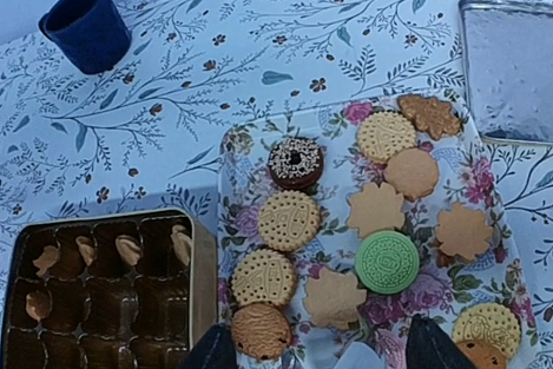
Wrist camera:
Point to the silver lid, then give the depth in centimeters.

(551, 71), 34.3 cm

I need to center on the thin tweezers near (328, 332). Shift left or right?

I can't tell, because I don't see any thin tweezers.

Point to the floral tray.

(247, 150)

